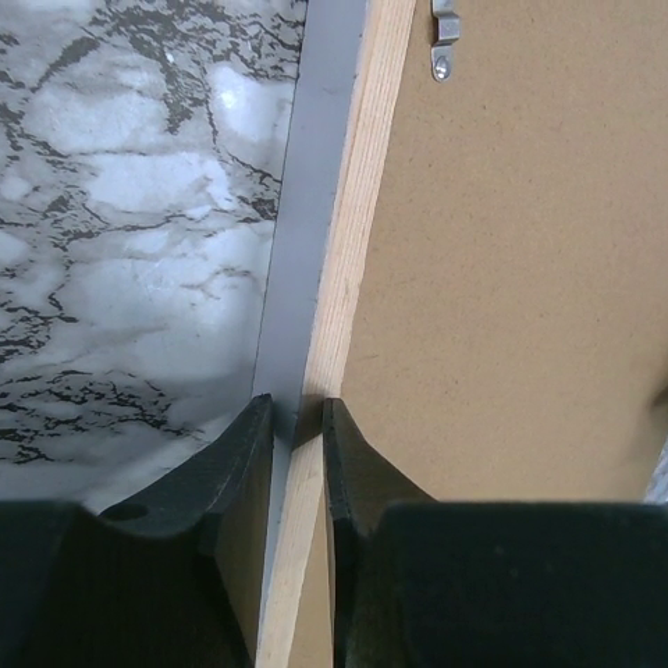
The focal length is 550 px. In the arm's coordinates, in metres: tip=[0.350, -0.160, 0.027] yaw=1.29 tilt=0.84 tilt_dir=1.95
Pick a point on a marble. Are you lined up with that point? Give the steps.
Marble: pixel (77, 153)
Going straight down, the gripper lands at: (297, 409)
Error right in the picture ≈ -0.042 m
Error up in the picture ≈ 0.068 m
Picture right, in the arm's axes = (cos(yaw), sin(yaw)) = (cos(1.29), sin(1.29)) = (0.277, 0.961)
Picture up, in the arm's axes = (-sin(yaw), cos(yaw)) = (-0.961, 0.277)
Move = error right * picture right + error up * picture up = -0.042 * (0.277, 0.961) + 0.068 * (-0.961, 0.277) = (-0.077, -0.022) m
Goal = tip + move = (0.350, -0.160) + (-0.077, -0.022) = (0.273, -0.182) m
Length of the move = sqrt((-0.077)^2 + (-0.022)^2) = 0.080 m
Lined up (within 0.02 m)? 0.080 >= 0.02, so no
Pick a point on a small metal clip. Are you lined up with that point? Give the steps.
Small metal clip: pixel (446, 42)
Going straight down, the gripper lands at: (297, 409)
Error right in the picture ≈ 0.058 m
Error up in the picture ≈ 0.094 m
Picture right, in the arm's axes = (cos(yaw), sin(yaw)) = (cos(1.29), sin(1.29)) = (0.277, 0.961)
Picture up, in the arm's axes = (-sin(yaw), cos(yaw)) = (-0.961, 0.277)
Move = error right * picture right + error up * picture up = 0.058 * (0.277, 0.961) + 0.094 * (-0.961, 0.277) = (-0.074, 0.082) m
Goal = tip + move = (0.350, -0.160) + (-0.074, 0.082) = (0.276, -0.078) m
Length of the move = sqrt((-0.074)^2 + 0.082^2) = 0.110 m
Lined up (within 0.02 m)? 0.110 >= 0.02, so no
